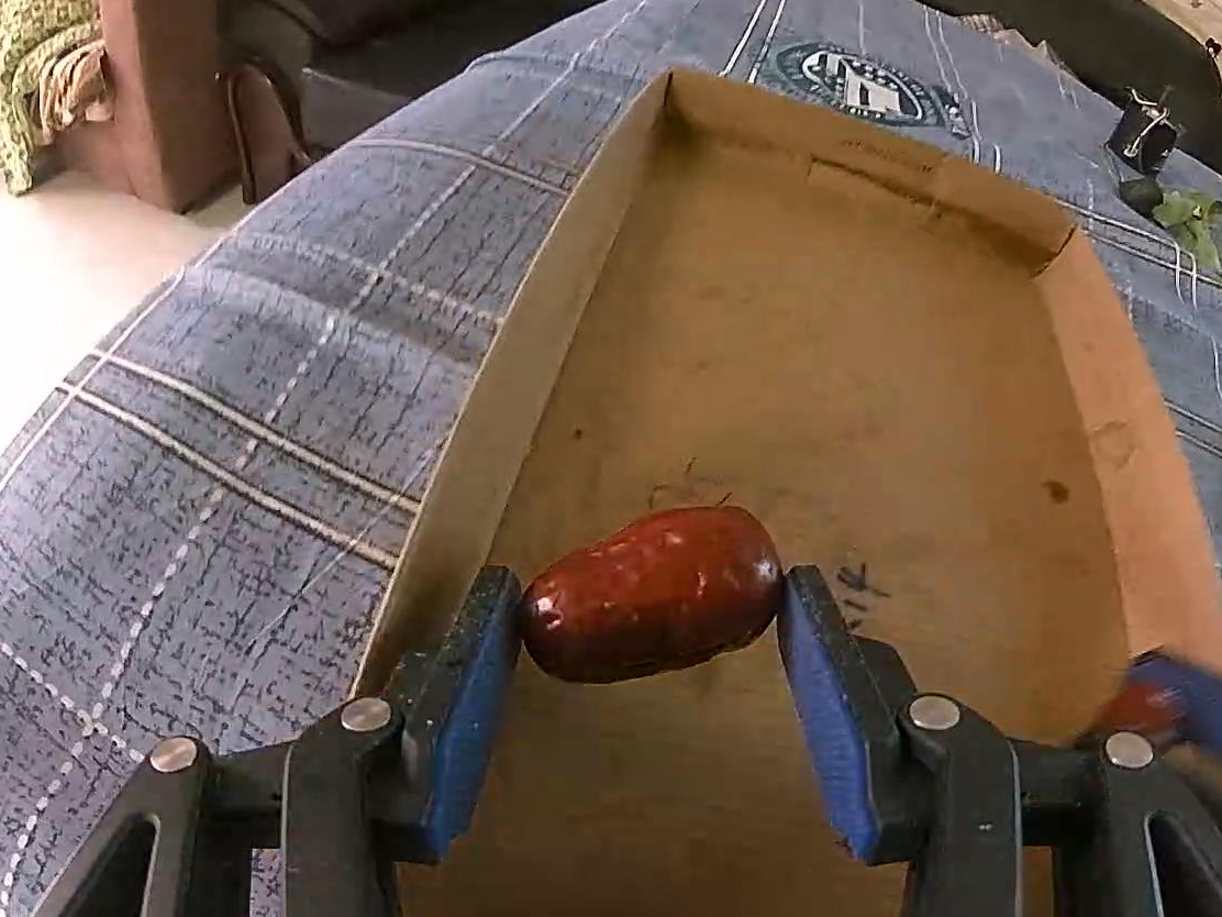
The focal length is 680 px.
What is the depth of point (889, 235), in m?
0.274
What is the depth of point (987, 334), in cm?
24.7
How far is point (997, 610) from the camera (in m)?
0.167
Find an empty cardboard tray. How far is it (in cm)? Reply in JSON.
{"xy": [1073, 247], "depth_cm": 26.6}
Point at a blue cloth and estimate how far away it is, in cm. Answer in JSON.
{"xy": [215, 500], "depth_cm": 14.1}
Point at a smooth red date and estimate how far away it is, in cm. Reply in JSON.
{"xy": [652, 594], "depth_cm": 10.7}
